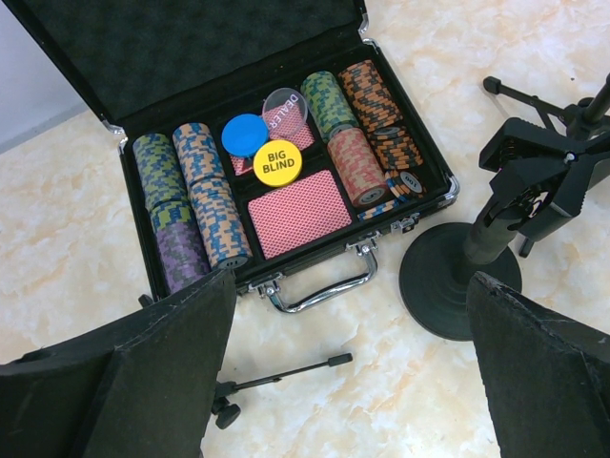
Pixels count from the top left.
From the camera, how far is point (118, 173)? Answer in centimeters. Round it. Roughly 49 centimeters.
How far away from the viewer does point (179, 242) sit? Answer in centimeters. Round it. Somewhere near 39 centimeters.
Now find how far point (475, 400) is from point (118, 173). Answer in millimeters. About 442 millimeters, straight-line.
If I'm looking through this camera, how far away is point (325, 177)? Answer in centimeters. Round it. 41 centimeters, roughly.
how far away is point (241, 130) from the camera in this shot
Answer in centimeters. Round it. Its depth is about 45 centimeters.
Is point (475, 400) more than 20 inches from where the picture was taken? No.
